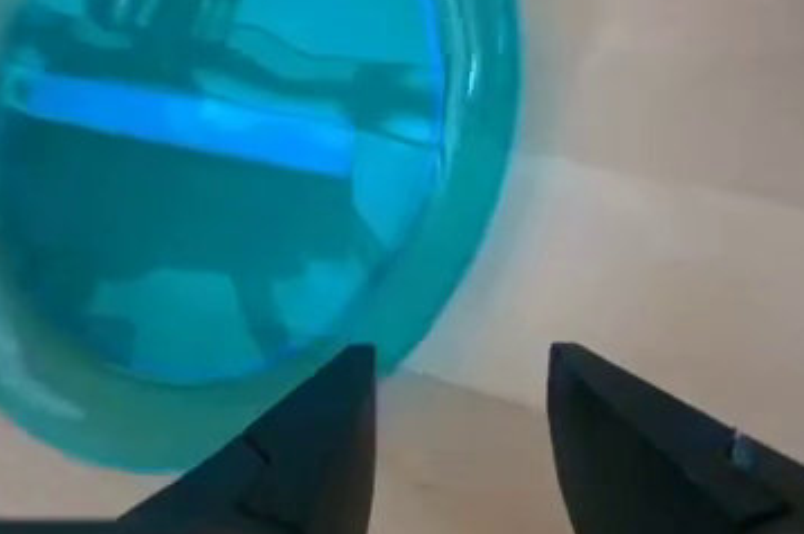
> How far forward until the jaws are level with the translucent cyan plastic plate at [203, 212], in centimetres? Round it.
About 6 centimetres
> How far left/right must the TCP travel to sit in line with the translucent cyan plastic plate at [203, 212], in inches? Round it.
2 inches left
